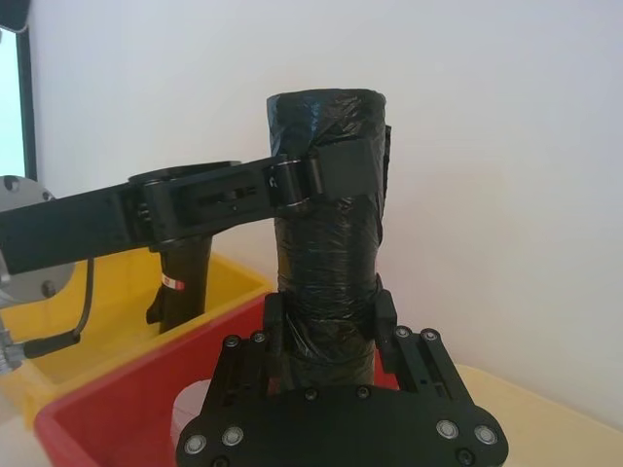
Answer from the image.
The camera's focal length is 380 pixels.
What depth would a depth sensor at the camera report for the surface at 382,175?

14.7 cm

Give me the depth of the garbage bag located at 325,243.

14.8 cm

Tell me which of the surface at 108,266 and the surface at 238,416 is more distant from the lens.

The surface at 108,266

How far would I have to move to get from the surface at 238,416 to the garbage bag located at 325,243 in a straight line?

6.8 cm

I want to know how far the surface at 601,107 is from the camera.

26.6 cm

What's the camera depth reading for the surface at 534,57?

28.1 cm

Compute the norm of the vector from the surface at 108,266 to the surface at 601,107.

48.5 cm

